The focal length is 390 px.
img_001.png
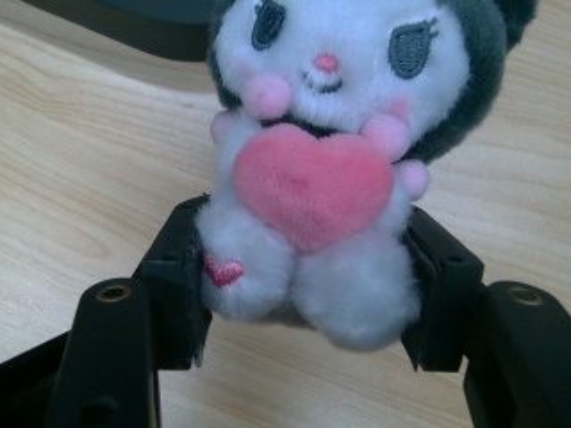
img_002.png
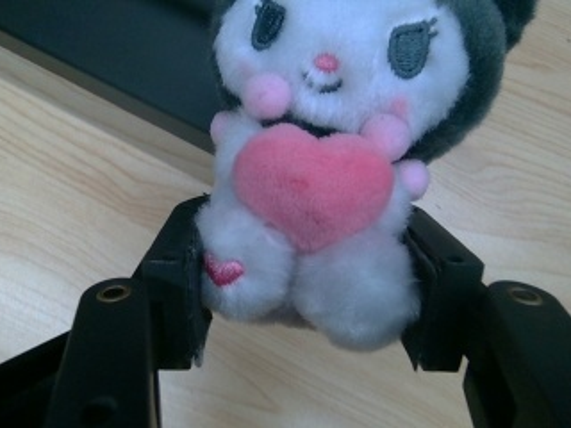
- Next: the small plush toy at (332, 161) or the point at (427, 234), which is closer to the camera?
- The small plush toy at (332, 161).
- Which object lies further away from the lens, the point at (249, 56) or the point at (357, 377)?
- The point at (357, 377).
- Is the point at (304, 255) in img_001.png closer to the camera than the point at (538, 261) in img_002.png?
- Yes.
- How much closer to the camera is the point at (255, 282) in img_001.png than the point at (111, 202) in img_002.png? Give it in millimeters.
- 113 millimeters.
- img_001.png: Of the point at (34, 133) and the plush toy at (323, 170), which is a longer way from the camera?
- The point at (34, 133).
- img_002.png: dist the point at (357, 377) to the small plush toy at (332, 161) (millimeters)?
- About 152 millimeters.
